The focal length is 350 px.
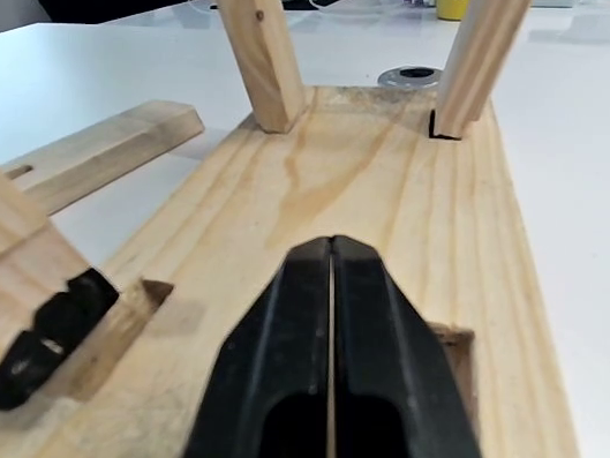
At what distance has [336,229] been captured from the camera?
13.1cm

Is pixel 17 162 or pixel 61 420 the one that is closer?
pixel 61 420

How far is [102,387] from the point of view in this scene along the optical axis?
3.57 inches

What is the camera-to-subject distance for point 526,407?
0.080 meters

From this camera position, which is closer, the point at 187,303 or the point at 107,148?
the point at 187,303

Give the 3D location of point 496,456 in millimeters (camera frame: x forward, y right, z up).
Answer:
(73, 41, -49)

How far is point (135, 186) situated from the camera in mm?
200

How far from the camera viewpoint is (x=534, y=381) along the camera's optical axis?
84 mm

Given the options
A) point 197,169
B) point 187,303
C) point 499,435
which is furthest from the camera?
point 197,169

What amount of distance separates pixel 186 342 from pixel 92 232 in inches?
3.99

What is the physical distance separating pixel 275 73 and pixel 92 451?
0.532ft

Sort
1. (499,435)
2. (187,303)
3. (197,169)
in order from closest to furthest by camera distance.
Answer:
(499,435) → (187,303) → (197,169)

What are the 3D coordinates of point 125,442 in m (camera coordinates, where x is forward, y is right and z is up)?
(0.080, -0.040, -0.048)

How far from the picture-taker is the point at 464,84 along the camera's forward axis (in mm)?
170

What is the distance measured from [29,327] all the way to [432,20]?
0.544 meters

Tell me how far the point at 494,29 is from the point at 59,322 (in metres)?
0.195

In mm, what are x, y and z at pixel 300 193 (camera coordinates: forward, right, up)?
(152, -2, 16)

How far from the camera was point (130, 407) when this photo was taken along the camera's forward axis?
86mm

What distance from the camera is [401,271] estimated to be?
4.44 inches

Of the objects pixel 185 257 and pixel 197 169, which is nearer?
pixel 185 257

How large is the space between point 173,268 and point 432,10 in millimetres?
574

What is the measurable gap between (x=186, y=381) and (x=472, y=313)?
81mm

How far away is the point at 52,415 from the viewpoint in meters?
0.086
